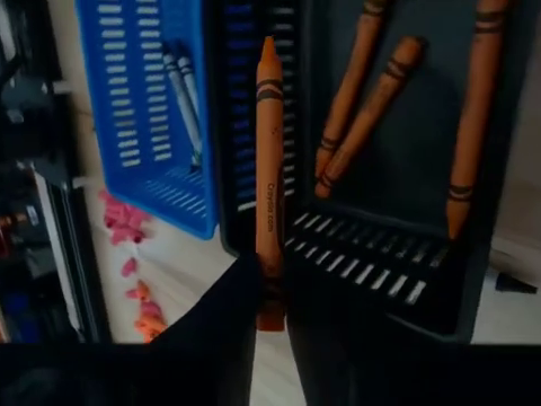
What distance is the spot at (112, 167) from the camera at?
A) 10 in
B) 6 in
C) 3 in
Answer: A
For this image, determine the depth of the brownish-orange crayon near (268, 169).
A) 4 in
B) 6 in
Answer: A
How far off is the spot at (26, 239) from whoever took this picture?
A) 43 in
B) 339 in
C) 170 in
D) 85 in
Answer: D
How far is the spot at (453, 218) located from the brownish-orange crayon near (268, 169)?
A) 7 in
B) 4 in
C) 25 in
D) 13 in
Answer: B
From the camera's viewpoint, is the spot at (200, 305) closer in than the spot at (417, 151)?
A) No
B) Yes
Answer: B
